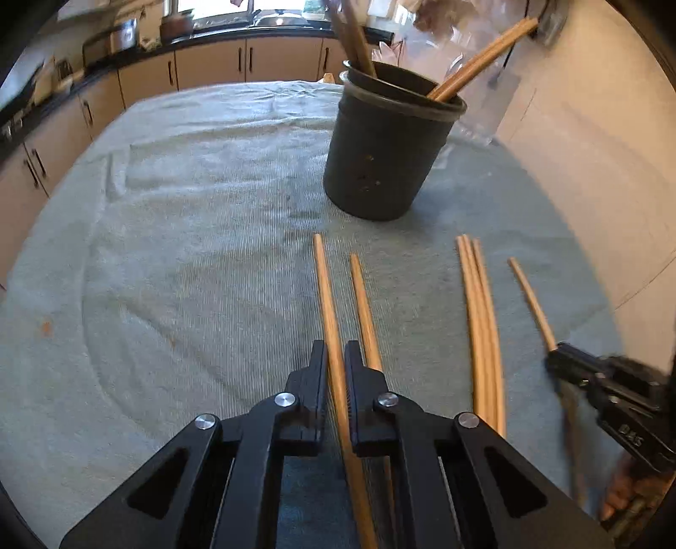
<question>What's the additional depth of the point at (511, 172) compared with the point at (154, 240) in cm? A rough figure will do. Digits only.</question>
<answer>16</answer>
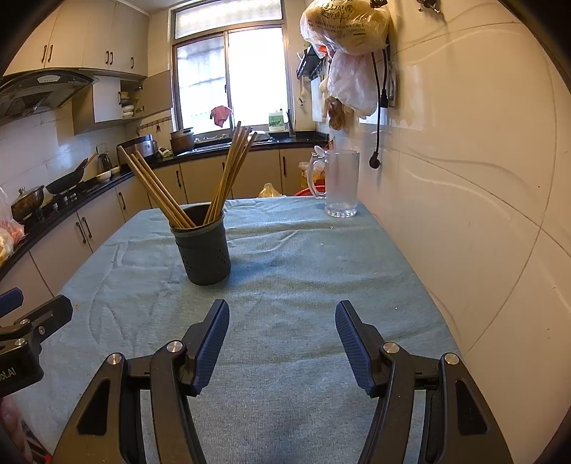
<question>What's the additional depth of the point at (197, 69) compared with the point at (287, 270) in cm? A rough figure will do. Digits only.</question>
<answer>116</answer>
